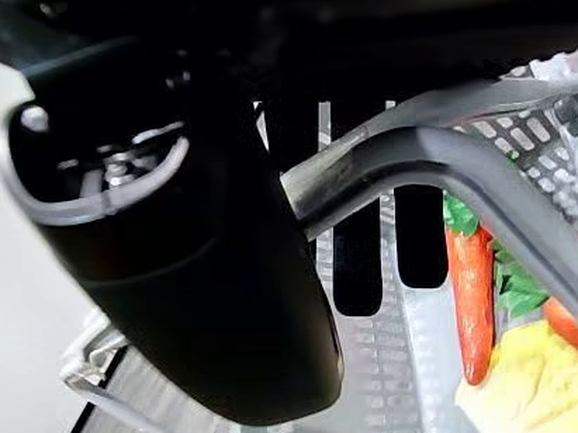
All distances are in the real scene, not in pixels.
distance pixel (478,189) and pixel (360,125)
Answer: 2.6cm
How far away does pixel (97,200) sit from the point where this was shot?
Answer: 6.0cm
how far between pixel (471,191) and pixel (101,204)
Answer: 6.3cm
